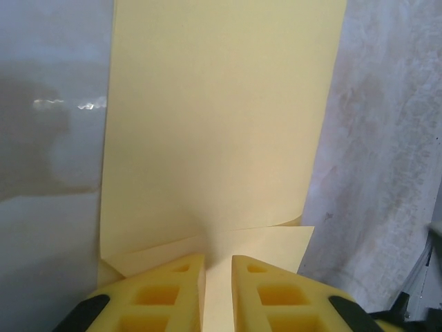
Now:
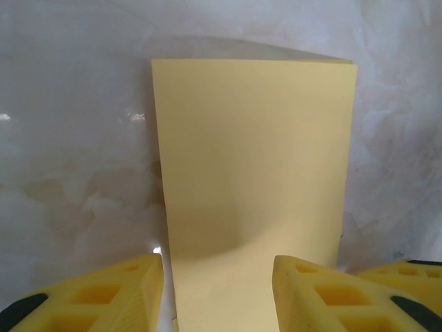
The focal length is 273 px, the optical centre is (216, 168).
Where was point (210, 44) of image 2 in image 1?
out of view
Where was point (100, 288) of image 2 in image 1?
on the gripper
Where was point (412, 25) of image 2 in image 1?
out of view
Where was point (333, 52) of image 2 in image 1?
out of view
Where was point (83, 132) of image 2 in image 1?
out of view
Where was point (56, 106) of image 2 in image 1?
out of view
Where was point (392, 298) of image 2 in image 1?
on the gripper
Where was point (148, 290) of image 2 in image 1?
on the gripper
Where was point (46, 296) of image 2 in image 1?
on the gripper
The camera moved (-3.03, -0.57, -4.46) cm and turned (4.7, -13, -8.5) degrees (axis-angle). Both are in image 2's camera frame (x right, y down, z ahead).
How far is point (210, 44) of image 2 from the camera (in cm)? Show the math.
Same point in image 1: out of view, so can't triangulate
Estimated depth ≈ 9.0 cm
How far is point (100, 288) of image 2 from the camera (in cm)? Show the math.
Same point in image 1: it moves with the camera, so can't triangulate
Estimated depth ≈ 7.1 cm
